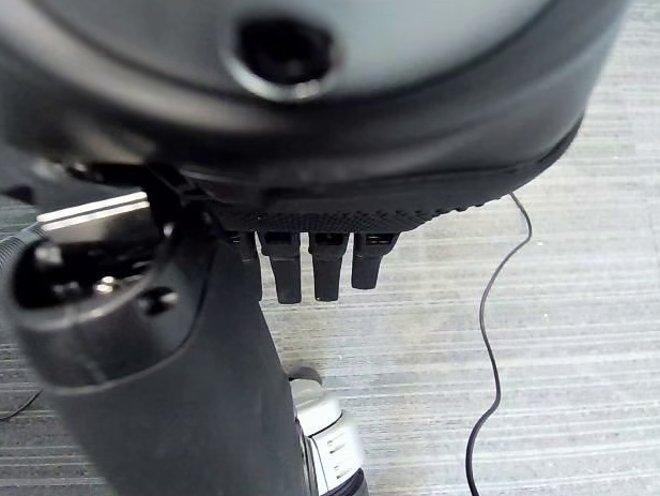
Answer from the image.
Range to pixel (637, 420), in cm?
64.6
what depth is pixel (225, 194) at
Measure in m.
0.069
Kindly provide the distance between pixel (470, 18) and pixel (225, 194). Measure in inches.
2.1
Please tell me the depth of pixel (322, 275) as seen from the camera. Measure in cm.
15.1
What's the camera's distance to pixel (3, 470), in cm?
69.6
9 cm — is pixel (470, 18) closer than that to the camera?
Yes.
